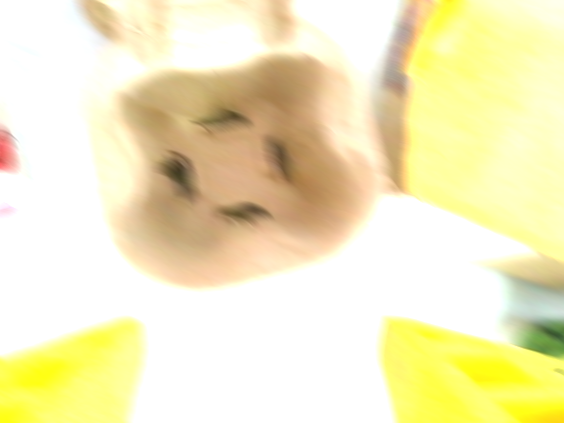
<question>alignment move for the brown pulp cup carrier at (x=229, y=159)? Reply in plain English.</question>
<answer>In the plane normal to the approach direction, the tool must move to align with the brown pulp cup carrier at (x=229, y=159) by 0.013 meters to the left and 0.013 meters up.</answer>
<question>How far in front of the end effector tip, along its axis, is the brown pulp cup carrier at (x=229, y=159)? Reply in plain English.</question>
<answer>Along the gripper's pointing direction, the brown pulp cup carrier at (x=229, y=159) lies ahead of the fingertips by 0.096 meters.</answer>
